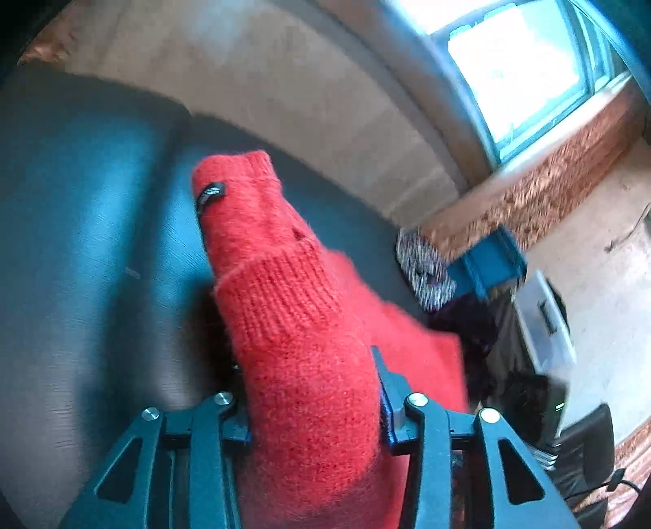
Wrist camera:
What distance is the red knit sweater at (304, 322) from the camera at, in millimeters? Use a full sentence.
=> In camera coordinates, the red knit sweater at (304, 322) has a depth of 81 mm.
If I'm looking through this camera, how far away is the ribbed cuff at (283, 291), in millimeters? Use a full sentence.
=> Along the camera's viewing axis, the ribbed cuff at (283, 291) is 84 mm out.
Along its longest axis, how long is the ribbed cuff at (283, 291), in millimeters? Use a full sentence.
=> Physically, the ribbed cuff at (283, 291) is about 43 mm in length.
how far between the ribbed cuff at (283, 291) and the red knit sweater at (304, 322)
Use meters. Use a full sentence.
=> The vector from the ribbed cuff at (283, 291) to the red knit sweater at (304, 322) has a length of 0.013 m.
